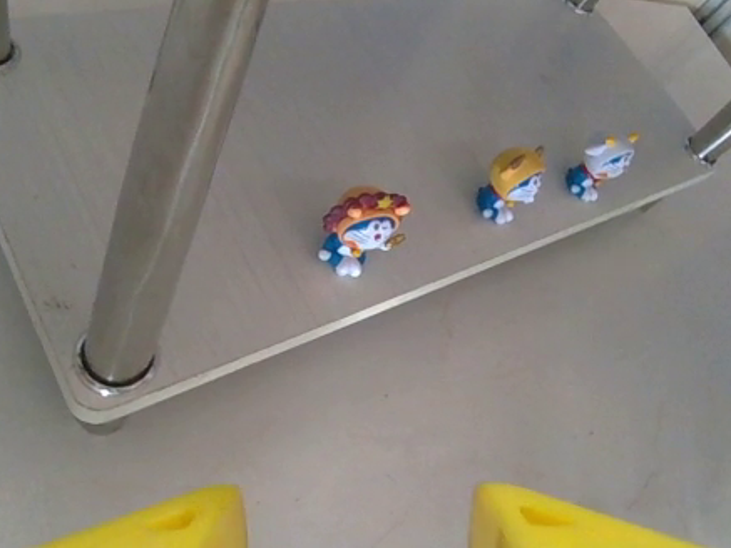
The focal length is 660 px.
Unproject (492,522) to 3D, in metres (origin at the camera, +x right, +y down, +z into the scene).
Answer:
(0.015, 0.030, 0.079)

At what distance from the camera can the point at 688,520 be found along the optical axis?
0.411 m

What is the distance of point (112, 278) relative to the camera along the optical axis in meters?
0.187

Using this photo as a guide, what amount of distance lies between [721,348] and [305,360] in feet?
1.127

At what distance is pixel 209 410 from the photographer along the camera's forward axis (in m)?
0.319

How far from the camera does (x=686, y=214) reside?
0.583 meters

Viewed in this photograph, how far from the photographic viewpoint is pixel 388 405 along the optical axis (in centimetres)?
36.2

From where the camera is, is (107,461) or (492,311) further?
(492,311)

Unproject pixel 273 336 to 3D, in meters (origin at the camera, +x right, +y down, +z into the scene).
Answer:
(-0.039, 0.027, 0.280)

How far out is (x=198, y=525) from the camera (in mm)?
77

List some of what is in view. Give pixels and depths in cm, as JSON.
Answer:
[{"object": "leg", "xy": [196, 124], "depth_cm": 13.6}]

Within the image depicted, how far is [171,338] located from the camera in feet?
0.856

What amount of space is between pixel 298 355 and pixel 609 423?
21.1cm

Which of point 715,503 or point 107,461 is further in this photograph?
point 715,503

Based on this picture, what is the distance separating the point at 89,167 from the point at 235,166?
0.220 feet

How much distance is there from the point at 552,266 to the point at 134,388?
32.4cm

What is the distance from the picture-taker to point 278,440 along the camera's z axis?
32.6 cm

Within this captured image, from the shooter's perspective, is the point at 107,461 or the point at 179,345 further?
the point at 107,461
